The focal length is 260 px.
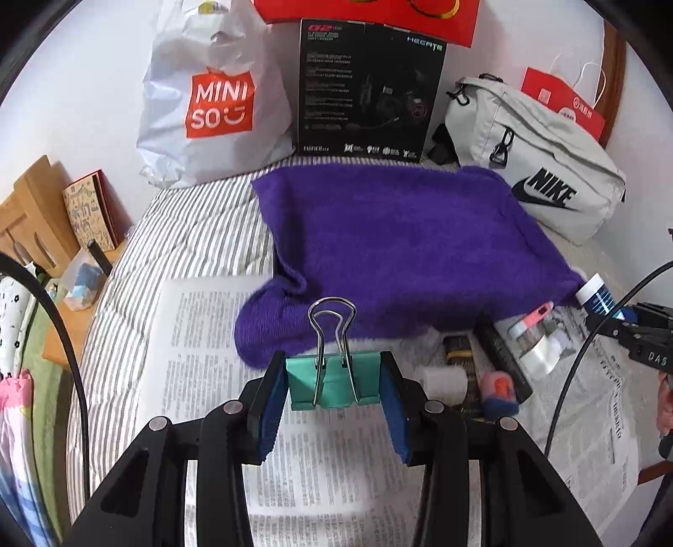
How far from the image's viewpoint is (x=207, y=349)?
7.06 inches

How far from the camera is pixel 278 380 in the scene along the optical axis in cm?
9.4

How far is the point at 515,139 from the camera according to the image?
0.266 metres

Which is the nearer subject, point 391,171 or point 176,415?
point 176,415

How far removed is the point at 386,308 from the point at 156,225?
0.974 feet

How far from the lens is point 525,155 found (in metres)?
0.271

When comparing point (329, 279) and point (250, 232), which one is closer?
point (329, 279)

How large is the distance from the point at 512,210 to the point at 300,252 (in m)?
0.307

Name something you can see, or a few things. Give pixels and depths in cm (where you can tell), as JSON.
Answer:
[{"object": "wall", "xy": [83, 84]}, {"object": "bed", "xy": [197, 227], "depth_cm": 26.7}, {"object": "teal binder clip", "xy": [332, 380], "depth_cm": 10.6}]

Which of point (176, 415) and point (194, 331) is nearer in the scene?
point (176, 415)

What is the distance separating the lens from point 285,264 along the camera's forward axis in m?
0.196

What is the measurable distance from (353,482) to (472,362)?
0.124 m

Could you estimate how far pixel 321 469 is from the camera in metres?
0.134

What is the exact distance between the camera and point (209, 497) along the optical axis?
39 millimetres

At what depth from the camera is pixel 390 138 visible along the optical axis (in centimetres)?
35.7

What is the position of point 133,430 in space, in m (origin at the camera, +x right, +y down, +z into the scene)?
(-0.151, 0.105, 0.131)

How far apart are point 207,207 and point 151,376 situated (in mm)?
220

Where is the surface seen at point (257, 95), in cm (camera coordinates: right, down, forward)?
(-8.6, -22.7, 22.5)
